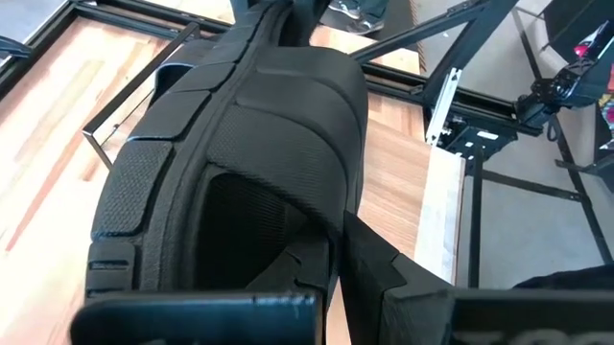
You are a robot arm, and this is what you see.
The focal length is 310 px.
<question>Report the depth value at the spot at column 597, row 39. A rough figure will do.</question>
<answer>around 519 millimetres</answer>
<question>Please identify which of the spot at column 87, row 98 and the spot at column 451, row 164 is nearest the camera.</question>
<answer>the spot at column 451, row 164</answer>
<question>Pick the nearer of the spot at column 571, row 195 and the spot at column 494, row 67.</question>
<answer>the spot at column 571, row 195</answer>
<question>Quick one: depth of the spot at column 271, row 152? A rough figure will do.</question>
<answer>around 94 millimetres</answer>
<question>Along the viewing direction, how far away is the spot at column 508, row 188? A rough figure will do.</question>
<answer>around 1814 millimetres</answer>
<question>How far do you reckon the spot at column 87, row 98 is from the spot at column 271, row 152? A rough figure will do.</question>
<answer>around 571 millimetres</answer>
